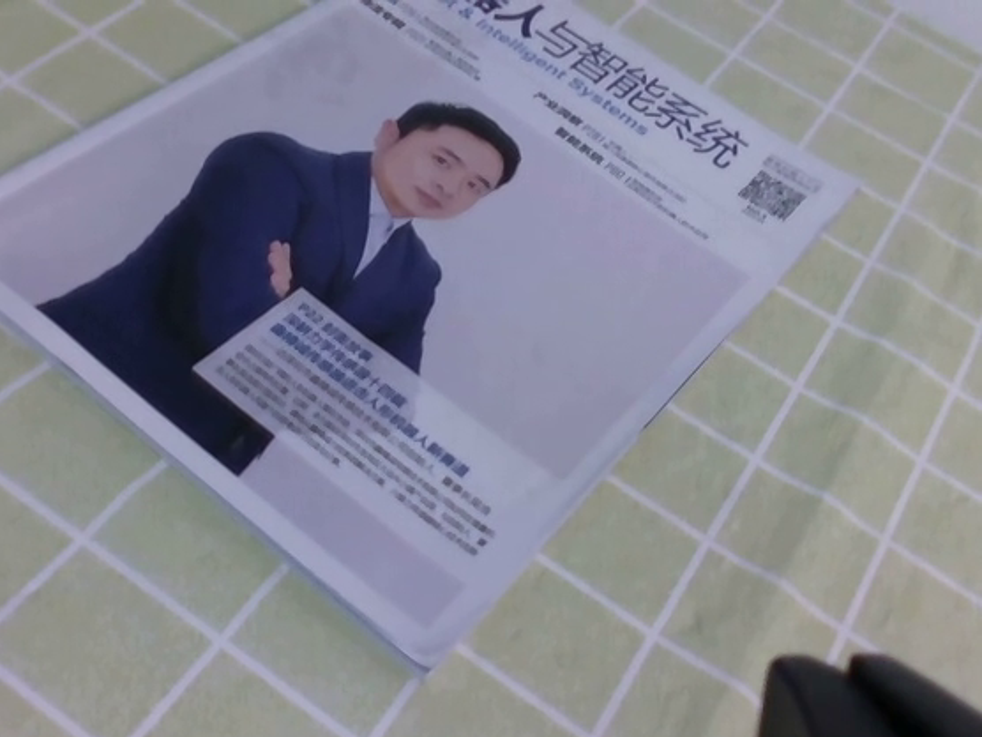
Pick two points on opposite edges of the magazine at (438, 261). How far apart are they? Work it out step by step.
Physical size ≈ 21.3 cm
Edges: (206, 65), (640, 431)
Apparent size = sqrt((640 - 206)^2 + (431 - 65)^2) = 568 px
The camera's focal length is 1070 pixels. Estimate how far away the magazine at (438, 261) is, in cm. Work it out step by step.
Depth = focal length * physical size / apparent size = 1070 * 21.3 / 568 = 40.1 cm
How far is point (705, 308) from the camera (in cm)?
39.3
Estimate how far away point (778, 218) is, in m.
0.428
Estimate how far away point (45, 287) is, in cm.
33.7
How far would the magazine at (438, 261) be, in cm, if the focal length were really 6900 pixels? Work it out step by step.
Depth = focal length * physical size / apparent size = 6900 * 21.3 / 568 = 258.8 cm
